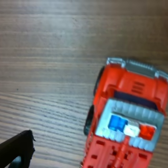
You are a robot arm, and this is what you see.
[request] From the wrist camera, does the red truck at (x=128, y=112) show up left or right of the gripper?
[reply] Right
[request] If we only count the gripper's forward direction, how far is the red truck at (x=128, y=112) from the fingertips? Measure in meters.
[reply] Roughly 0.008 meters
